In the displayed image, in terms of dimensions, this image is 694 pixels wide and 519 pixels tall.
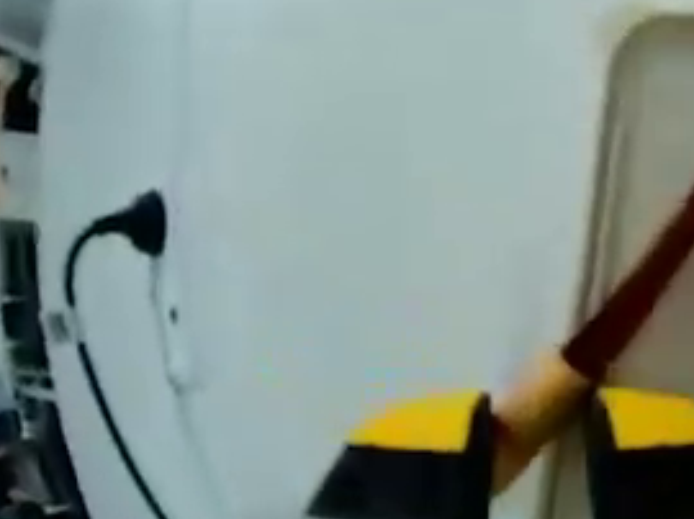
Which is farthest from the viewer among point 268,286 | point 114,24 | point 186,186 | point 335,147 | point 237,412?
point 114,24

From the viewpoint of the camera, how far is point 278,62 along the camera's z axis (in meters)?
0.210

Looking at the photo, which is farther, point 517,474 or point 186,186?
point 186,186

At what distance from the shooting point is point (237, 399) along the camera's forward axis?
0.815 ft

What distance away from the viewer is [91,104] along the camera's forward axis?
1.511ft

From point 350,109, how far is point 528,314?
0.091 meters

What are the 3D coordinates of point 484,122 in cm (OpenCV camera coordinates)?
(3.6, -3.7, 13.7)

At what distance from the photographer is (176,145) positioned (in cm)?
28.8

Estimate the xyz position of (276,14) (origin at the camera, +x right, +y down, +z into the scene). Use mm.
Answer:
(-36, -101, 214)

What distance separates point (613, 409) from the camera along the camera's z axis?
93 mm

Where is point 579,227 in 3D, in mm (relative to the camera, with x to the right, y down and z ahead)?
(54, -7, 118)

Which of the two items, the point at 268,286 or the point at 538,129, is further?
the point at 268,286

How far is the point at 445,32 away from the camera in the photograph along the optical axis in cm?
14.6

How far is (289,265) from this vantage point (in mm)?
206

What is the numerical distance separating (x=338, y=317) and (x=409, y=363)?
0.034 metres

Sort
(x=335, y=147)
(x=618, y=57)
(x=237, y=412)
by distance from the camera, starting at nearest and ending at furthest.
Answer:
1. (x=618, y=57)
2. (x=335, y=147)
3. (x=237, y=412)

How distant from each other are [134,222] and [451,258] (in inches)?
8.13

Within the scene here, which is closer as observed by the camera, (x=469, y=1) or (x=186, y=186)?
(x=469, y=1)

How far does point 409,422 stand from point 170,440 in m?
0.279

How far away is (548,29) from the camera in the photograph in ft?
0.396

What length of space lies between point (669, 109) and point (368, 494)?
100 millimetres

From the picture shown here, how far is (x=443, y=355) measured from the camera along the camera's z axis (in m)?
0.153

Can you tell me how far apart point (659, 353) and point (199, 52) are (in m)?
0.260
